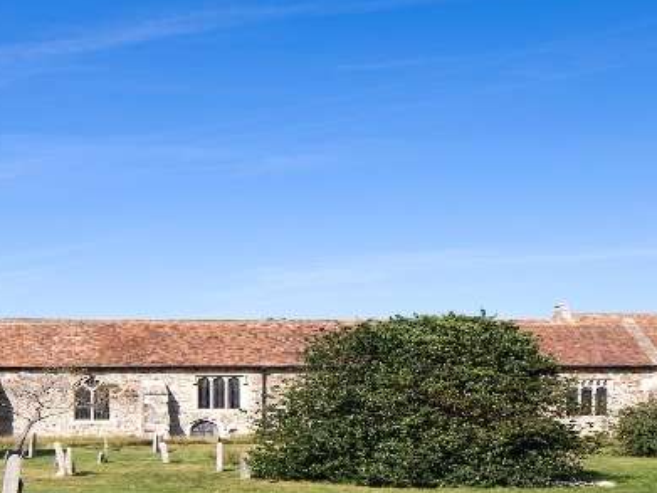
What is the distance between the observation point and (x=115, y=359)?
6007 cm

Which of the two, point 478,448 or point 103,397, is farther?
point 103,397

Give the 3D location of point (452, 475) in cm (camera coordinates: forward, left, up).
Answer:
(3208, -251, -473)

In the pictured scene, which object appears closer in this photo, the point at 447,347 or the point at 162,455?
the point at 447,347

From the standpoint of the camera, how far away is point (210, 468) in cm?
3760

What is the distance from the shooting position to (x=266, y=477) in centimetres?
3361

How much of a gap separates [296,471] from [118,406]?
27115 millimetres

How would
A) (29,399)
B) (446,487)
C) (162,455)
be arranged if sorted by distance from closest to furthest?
(446,487) → (162,455) → (29,399)

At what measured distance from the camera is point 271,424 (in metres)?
34.8

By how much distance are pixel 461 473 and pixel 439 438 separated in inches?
32.9

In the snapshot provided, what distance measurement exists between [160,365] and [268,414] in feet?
76.1

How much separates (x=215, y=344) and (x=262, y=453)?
91.3ft

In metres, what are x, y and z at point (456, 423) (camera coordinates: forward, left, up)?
(32.34, -2.60, -3.68)

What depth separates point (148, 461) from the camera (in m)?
41.4

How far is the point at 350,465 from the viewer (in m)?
32.8

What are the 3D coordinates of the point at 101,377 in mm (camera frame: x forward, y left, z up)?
(59612, 8980, -5220)

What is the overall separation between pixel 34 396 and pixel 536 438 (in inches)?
1209

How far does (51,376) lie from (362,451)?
28761 mm

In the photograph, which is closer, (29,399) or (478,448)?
(478,448)

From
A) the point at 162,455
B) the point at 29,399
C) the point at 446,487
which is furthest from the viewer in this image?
the point at 29,399

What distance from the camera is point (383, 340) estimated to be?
112 ft

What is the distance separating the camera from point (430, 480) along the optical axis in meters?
32.0

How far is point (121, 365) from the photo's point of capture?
59462mm
